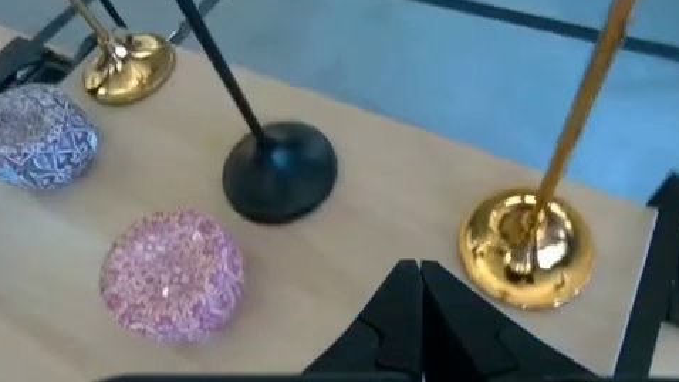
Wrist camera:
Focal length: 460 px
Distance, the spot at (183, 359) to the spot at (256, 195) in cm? 9.3 centimetres
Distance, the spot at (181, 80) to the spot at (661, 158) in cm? 139.1 centimetres
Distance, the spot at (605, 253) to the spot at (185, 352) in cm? 21.9 centimetres
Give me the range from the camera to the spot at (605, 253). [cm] 22.3 centimetres
